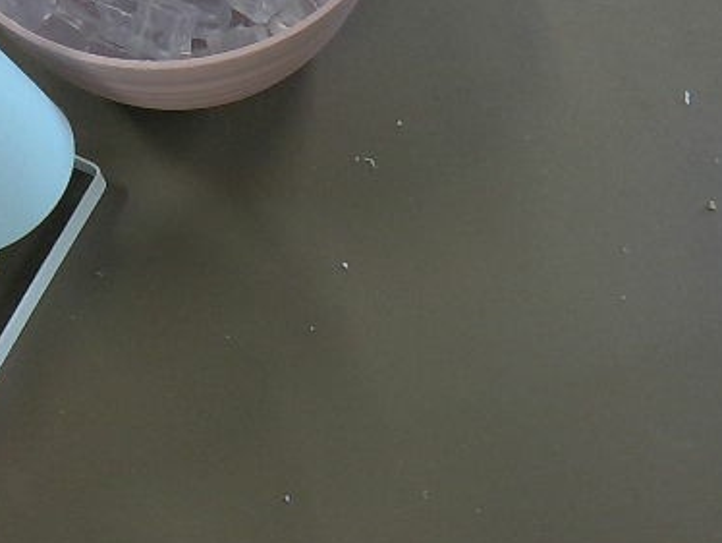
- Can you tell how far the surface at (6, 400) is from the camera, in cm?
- The distance from the camera to the surface at (6, 400) is 39.3 centimetres.
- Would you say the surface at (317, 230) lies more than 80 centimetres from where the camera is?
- nope
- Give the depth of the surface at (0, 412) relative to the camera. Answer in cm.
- The surface at (0, 412) has a depth from the camera of 39.1 centimetres.
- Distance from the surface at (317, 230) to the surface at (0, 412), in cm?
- The distance separating the surface at (0, 412) and the surface at (317, 230) is roughly 16.7 centimetres.
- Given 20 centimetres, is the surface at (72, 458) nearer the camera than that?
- nope
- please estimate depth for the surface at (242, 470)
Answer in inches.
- The camera is separated from the surface at (242, 470) by 15.3 inches.
